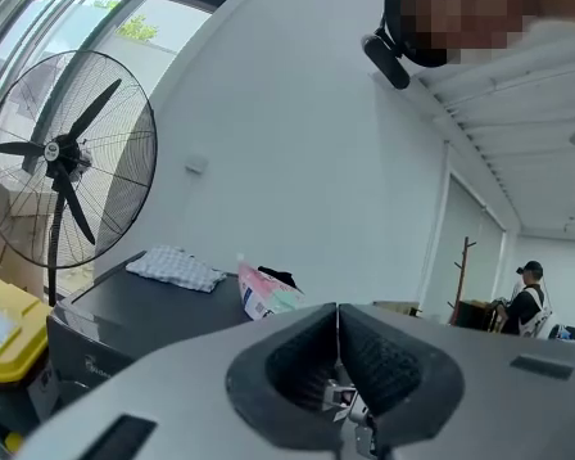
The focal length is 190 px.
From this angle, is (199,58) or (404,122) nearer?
(199,58)

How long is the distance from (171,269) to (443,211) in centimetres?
224.4

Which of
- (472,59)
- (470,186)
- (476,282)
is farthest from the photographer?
(476,282)

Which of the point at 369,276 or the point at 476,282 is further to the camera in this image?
the point at 476,282

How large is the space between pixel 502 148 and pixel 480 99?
38.33 inches

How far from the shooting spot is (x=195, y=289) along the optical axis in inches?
21.66

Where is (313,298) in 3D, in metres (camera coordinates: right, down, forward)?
(0.163, 0.462, 1.273)

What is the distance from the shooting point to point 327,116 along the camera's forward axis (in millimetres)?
1137

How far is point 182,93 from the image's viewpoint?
0.90 metres

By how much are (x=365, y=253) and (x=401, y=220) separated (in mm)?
460

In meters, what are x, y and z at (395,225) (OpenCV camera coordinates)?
(0.885, -0.021, 1.428)

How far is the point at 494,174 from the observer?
1884 millimetres

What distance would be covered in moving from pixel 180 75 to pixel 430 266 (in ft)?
8.41

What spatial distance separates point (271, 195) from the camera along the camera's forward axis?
3.659ft

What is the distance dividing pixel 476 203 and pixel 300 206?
117.06 inches

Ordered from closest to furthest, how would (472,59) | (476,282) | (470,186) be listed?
(472,59) < (470,186) < (476,282)

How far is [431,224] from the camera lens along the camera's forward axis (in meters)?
1.59

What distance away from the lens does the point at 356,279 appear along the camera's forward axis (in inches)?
53.81

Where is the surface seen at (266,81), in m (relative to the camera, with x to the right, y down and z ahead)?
(-0.172, -0.888, 1.001)

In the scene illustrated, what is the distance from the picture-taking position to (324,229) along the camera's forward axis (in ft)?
4.05

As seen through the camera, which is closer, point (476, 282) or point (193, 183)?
point (193, 183)

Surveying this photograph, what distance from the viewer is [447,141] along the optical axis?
1.55m

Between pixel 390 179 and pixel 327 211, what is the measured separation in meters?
0.63
